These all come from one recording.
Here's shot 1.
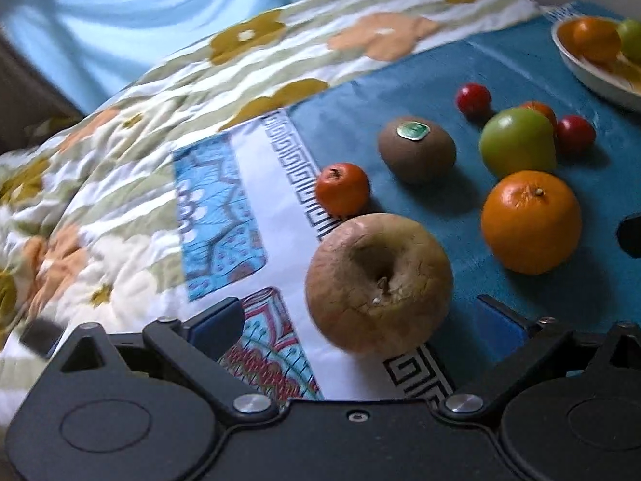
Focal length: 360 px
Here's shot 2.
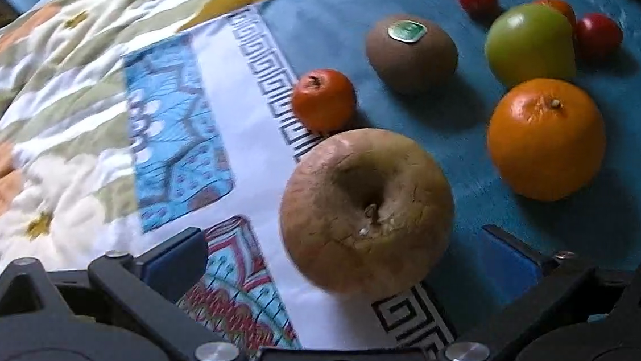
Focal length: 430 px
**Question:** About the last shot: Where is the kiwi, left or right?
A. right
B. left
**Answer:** A.

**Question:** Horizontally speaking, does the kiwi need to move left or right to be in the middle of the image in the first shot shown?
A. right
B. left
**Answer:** B.

